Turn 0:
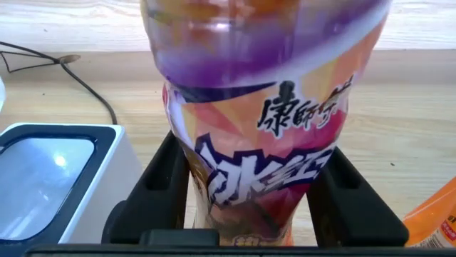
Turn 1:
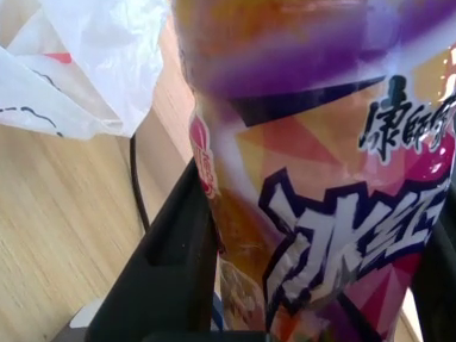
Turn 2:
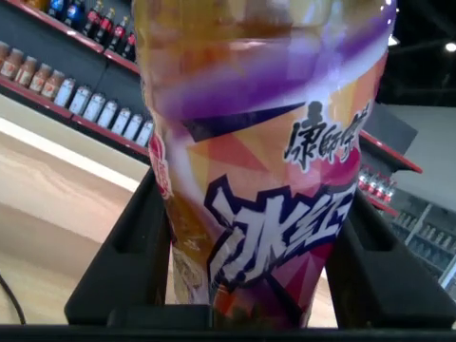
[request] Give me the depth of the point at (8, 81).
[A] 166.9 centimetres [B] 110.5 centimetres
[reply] A
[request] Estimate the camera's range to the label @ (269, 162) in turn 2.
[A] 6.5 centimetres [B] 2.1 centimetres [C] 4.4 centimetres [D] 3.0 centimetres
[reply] A
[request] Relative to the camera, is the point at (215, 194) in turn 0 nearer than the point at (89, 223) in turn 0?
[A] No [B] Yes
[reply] B
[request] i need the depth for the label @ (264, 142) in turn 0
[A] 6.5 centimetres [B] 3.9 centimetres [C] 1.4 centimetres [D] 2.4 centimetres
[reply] A
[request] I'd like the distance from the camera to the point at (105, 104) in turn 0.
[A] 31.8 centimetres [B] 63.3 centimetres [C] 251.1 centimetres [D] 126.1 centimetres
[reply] A
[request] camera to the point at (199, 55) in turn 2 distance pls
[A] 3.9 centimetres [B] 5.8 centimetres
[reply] B
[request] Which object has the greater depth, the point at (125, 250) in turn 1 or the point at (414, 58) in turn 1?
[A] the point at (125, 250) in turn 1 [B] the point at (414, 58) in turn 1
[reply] A
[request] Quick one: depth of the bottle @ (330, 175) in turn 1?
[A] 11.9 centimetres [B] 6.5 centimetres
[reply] B
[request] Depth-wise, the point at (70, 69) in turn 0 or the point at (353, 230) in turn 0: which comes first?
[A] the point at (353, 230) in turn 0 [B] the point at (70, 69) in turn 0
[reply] A
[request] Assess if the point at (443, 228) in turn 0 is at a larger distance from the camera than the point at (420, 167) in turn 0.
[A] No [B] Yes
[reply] A
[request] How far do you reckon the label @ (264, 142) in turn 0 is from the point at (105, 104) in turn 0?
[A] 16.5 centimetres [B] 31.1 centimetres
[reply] B
